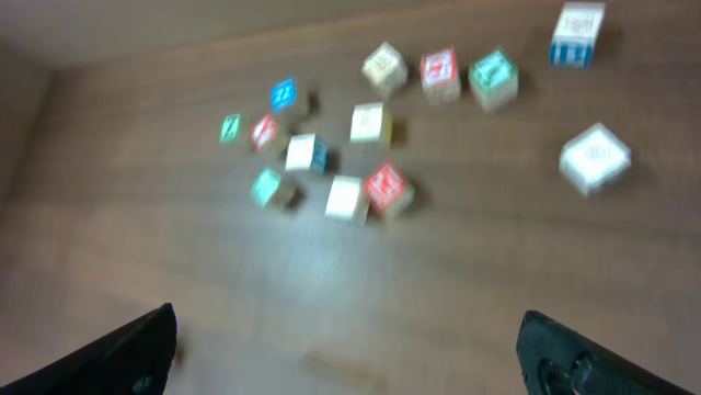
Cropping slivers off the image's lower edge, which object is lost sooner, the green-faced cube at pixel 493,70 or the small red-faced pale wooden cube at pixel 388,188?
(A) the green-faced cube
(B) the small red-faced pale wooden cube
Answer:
(B) the small red-faced pale wooden cube
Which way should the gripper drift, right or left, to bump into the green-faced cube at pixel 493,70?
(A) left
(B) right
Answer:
(B) right
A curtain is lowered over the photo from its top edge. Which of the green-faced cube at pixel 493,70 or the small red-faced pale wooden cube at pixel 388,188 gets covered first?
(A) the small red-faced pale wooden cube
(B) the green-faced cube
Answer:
(B) the green-faced cube
